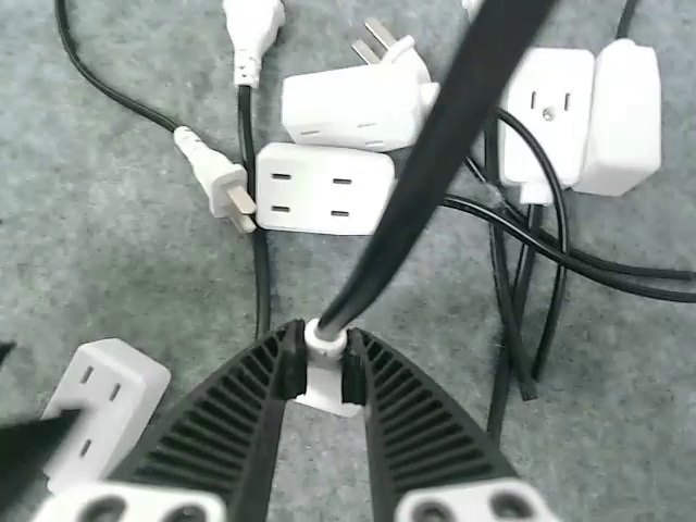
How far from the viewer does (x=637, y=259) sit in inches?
7.36

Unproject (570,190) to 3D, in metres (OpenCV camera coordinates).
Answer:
(0.088, -0.025, 0.191)

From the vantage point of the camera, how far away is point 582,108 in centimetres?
17.6

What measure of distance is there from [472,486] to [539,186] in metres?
0.133

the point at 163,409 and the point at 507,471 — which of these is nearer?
the point at 507,471

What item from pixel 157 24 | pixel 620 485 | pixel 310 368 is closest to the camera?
pixel 310 368

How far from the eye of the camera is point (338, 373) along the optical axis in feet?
0.418

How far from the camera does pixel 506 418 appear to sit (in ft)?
0.608

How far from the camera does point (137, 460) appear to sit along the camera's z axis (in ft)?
0.269

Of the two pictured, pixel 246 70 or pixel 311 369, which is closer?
pixel 311 369

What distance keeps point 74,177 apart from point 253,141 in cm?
7.9

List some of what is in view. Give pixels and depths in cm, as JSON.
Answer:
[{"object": "plug", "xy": [327, 382], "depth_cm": 12.9}]

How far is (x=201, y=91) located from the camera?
0.211 meters

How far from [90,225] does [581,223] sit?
7.80 inches

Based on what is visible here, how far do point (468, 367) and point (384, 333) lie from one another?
0.034 meters

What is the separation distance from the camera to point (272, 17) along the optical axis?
0.671ft

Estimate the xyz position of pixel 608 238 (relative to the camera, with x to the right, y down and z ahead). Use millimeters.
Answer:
(101, -7, 189)

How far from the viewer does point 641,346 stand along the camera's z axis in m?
0.184
